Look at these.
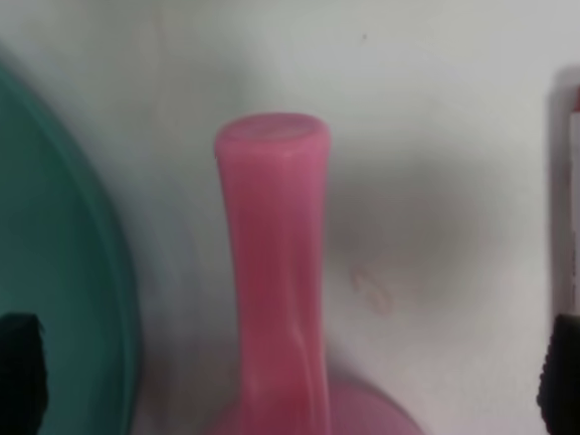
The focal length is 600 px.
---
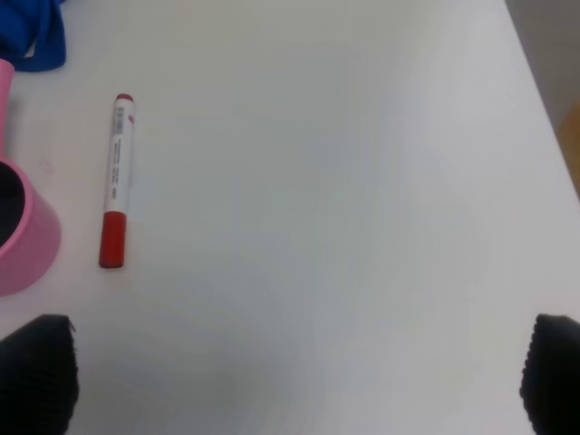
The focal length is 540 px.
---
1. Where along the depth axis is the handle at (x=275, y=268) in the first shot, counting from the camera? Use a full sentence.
The estimated depth of the handle at (x=275, y=268) in the first shot from the camera is 0.105 m.
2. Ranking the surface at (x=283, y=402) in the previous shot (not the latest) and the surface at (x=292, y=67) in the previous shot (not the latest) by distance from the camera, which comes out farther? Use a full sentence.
Of the surface at (x=283, y=402) in the previous shot (not the latest) and the surface at (x=292, y=67) in the previous shot (not the latest), the one farther from the camera is the surface at (x=292, y=67) in the previous shot (not the latest).
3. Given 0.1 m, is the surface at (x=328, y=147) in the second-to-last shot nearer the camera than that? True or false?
false
